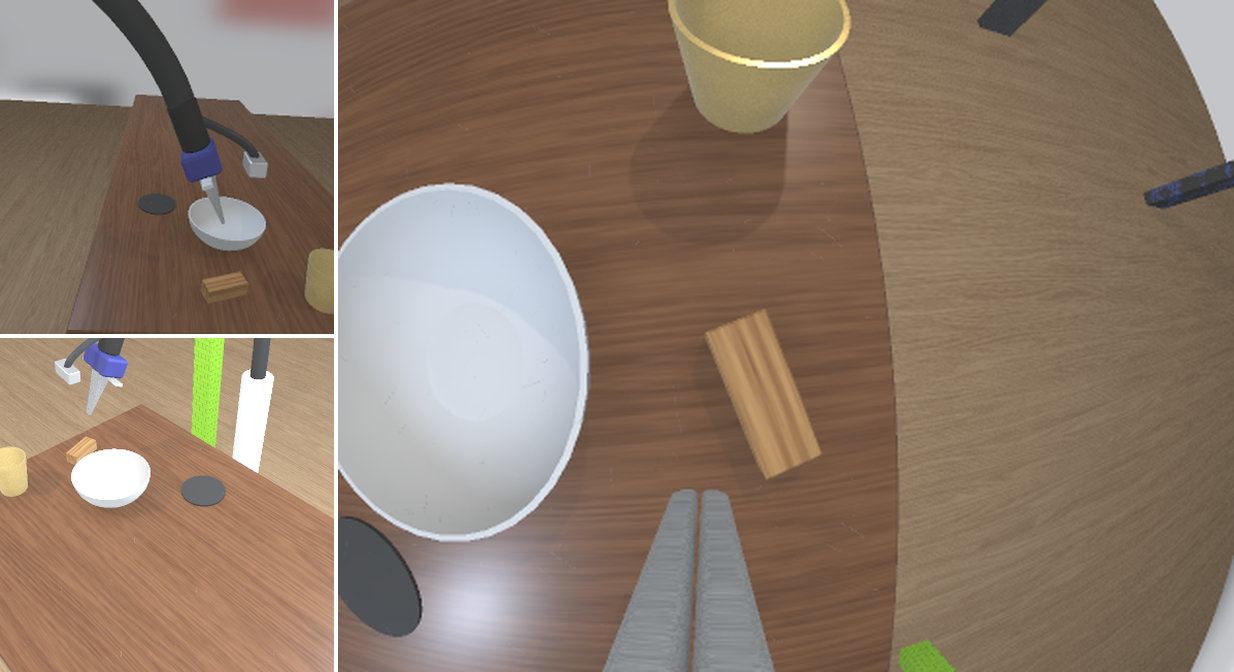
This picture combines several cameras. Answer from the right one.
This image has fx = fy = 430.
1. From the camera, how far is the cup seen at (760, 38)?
0.21 m
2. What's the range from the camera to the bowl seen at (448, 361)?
0.18 m
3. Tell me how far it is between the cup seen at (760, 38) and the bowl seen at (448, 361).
0.26 m
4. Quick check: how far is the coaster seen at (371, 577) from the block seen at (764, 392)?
0.30 m
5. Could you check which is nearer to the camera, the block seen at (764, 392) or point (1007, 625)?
the block seen at (764, 392)
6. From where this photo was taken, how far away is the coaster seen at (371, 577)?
0.15 m
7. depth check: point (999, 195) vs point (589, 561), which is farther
point (999, 195)
